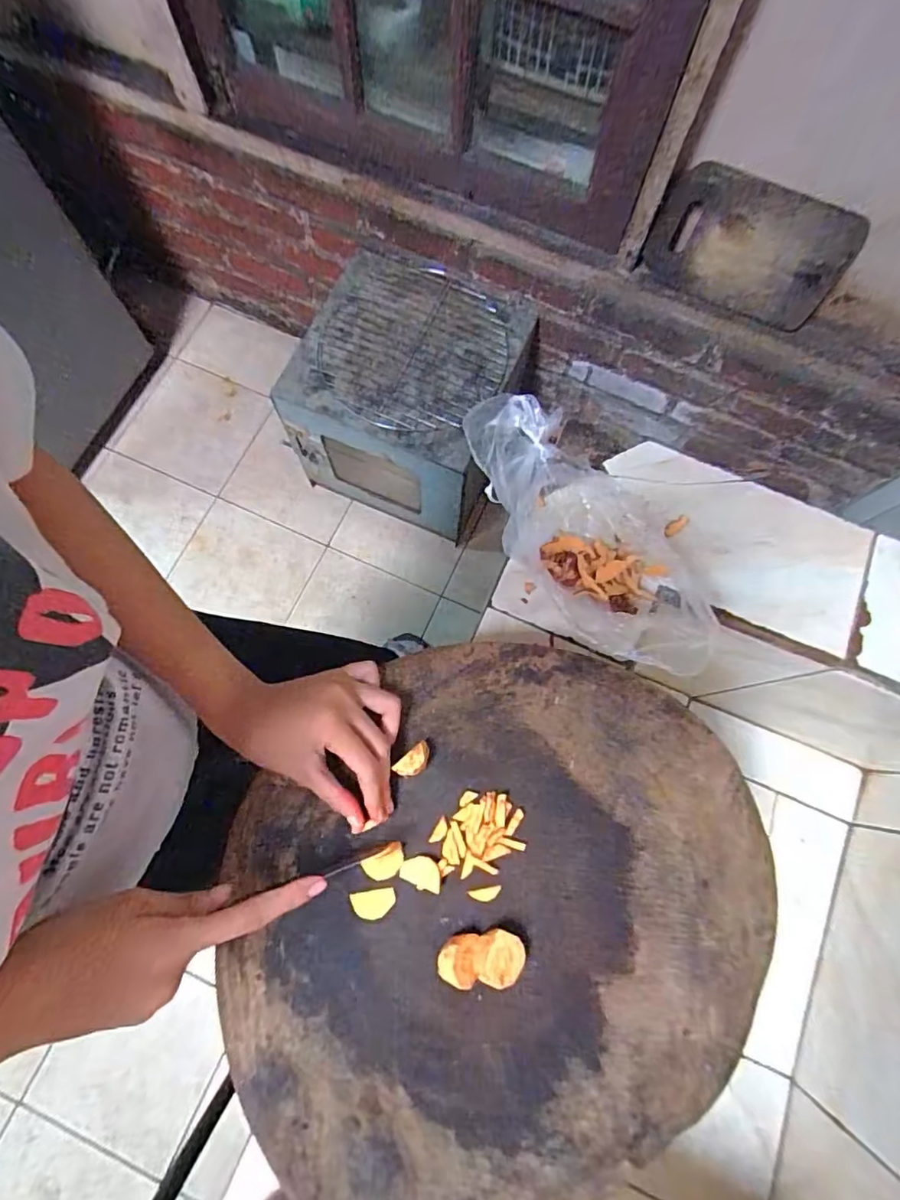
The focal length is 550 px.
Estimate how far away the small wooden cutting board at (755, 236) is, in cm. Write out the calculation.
Edge pixels: (659, 212), (841, 279)
Real span ≈ 31.4 cm
Apparent span = √((841 - 659)² + (279 - 212)²) = 194 px
Depth = focal length × real span / apparent span = 550 × 31.4 / 194 = 89.0 cm
